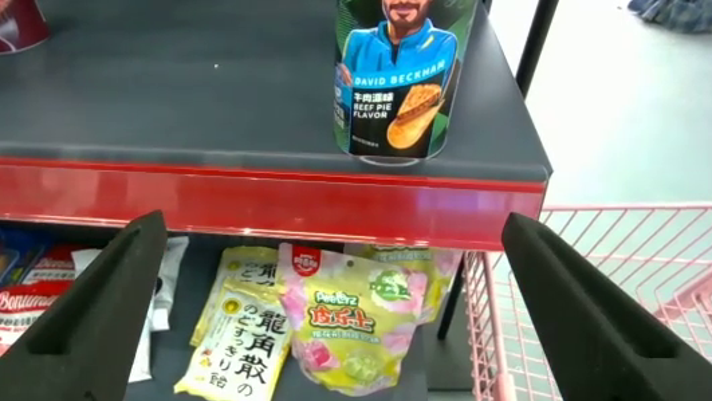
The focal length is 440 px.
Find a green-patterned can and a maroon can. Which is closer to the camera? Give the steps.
Green-patterned can: pixel (400, 35), depth ≈ 19.0 cm
Maroon can: pixel (3, 24), depth ≈ 36.7 cm
Depths: 19.0 < 36.7
Closer to the camera: green-patterned can
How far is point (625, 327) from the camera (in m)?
0.09
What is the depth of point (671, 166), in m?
1.81
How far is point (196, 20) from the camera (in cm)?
42.6
